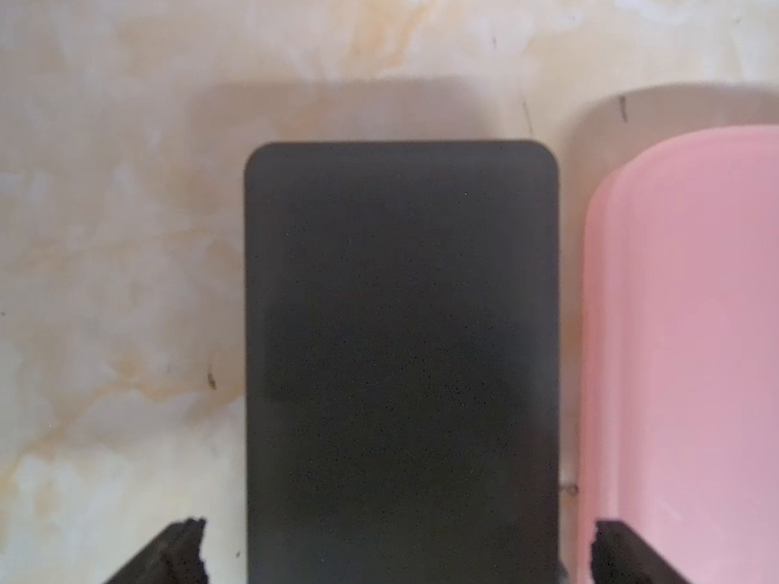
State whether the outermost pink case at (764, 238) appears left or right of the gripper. Right
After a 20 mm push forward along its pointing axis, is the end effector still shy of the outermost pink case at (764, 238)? Yep
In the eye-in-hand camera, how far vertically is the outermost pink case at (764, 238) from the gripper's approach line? 49 mm up
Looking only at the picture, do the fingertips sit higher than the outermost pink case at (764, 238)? Nope
